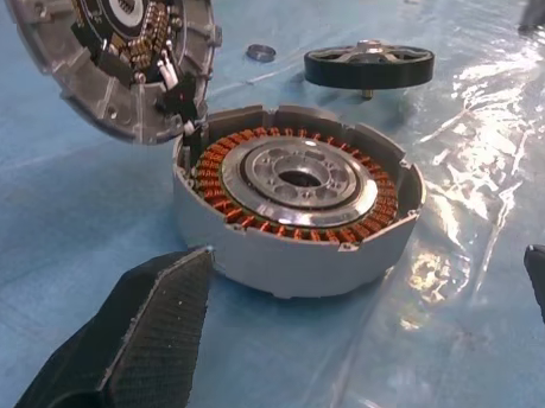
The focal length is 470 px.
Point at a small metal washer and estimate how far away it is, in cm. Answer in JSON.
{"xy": [260, 53], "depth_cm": 33.0}
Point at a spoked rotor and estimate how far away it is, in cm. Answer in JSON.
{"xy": [368, 65], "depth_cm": 27.3}
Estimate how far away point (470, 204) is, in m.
0.242
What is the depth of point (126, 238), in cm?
17.3
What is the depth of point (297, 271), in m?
0.146
